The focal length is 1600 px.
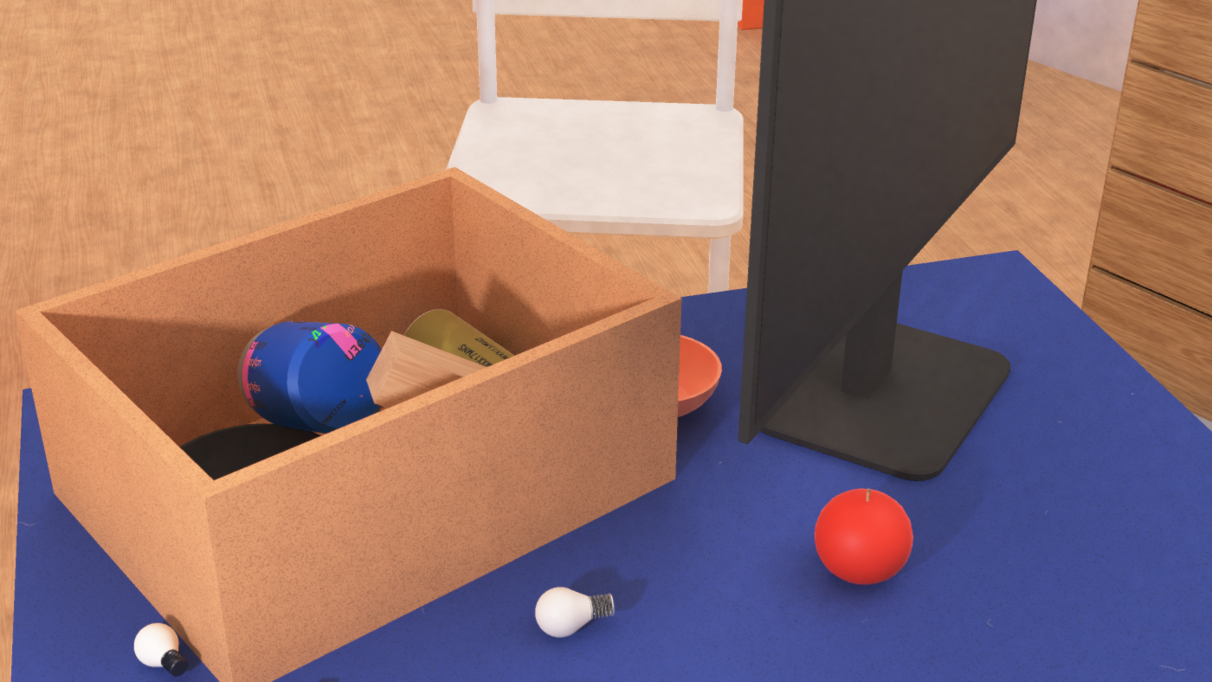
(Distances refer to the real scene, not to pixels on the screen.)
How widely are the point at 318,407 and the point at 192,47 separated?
9.995 feet

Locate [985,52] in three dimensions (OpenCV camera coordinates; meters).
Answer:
(0.328, -0.249, 1.385)

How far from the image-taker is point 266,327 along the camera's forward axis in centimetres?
133.9

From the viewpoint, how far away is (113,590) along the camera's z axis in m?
1.19

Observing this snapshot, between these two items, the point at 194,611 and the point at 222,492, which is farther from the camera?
the point at 194,611

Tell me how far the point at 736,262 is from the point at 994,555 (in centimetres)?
188.7

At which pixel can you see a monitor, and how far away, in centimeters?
(860, 209), 120.3 centimeters

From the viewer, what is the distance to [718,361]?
4.571 ft

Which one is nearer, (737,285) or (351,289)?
(351,289)

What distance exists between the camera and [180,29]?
414.1cm

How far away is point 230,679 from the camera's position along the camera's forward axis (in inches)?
42.69

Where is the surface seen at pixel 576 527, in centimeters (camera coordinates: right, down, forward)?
(-2.3, 14.6, 125.3)

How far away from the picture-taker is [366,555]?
3.658 feet

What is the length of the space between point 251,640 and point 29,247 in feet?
7.41

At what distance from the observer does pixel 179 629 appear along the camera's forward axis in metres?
1.14

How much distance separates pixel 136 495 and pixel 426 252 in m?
0.39

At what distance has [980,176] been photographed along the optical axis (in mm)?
1484

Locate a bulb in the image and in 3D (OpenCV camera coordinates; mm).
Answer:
(160, 648), at (-305, 211, 1100)

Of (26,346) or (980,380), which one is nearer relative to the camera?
(26,346)
